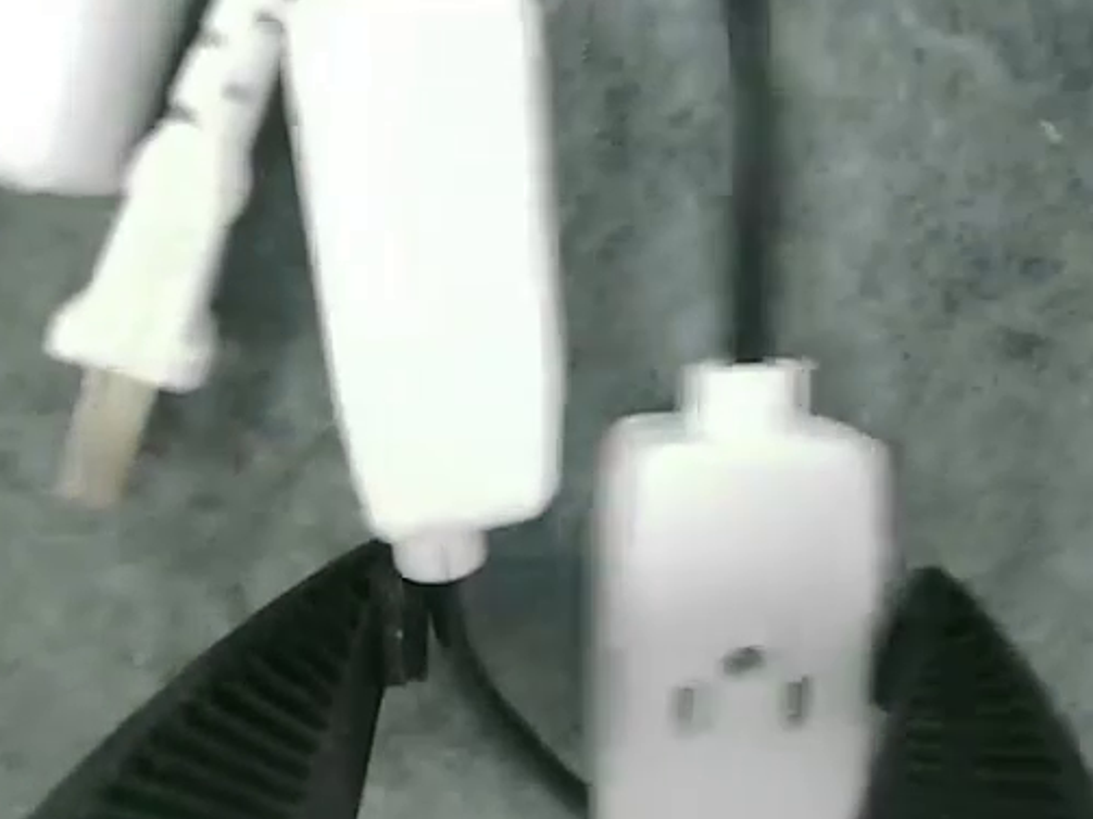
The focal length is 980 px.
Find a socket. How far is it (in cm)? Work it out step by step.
Pixel: (739, 644)
Endpoints: (592, 609), (881, 621)
Size in the image = sqrt((881 - 592)^2 + (621 - 609)^2) = 289 px
True size ≈ 3.3 cm
Distance from the camera = focal length * true size / size in the image = 980 * 3.3 / 289 = 11.2 cm
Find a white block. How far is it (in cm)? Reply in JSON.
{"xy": [426, 242], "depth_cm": 9.4}
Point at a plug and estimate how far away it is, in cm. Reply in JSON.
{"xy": [153, 298], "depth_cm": 9.7}
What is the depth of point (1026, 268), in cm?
11.7
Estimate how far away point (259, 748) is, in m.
0.091
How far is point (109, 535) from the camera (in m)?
0.118
